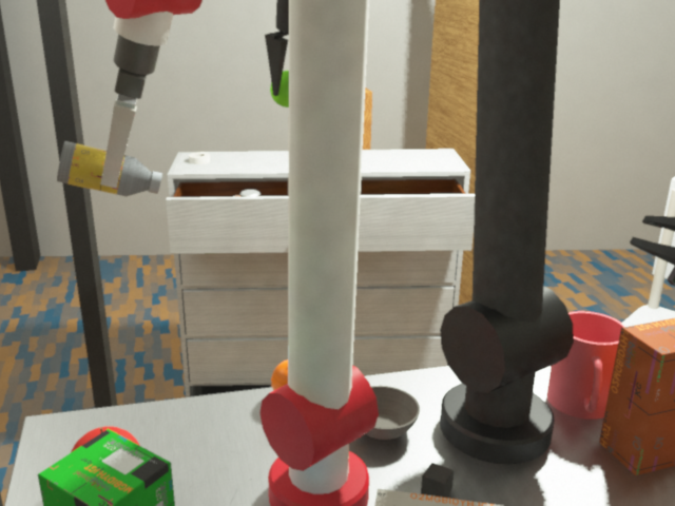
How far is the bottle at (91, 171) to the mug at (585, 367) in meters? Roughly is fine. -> about 0.70 meters
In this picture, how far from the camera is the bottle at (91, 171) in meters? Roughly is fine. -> about 0.96 meters
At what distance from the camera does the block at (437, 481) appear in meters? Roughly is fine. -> about 0.82 meters
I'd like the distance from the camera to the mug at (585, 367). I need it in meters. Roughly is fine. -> about 0.95 meters
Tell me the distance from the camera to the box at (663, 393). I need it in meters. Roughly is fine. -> about 0.84 meters
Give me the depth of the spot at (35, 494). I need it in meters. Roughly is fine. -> about 0.82 meters
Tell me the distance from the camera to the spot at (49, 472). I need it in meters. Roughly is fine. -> about 0.54 meters
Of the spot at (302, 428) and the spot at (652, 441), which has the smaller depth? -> the spot at (302, 428)
